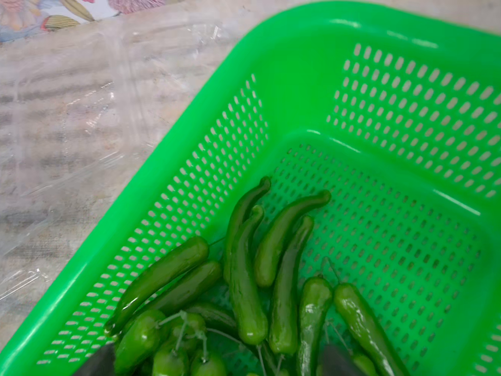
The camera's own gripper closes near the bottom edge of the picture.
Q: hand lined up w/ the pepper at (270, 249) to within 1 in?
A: Nope.
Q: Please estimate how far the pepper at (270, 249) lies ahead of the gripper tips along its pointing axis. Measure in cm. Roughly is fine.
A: 11
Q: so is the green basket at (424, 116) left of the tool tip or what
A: Nope.
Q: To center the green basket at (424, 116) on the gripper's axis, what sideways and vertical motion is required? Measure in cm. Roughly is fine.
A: right 15 and up 7
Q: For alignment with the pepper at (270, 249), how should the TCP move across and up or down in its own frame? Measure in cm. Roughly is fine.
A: right 4 and down 2
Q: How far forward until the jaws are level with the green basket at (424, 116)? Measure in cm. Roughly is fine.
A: 14
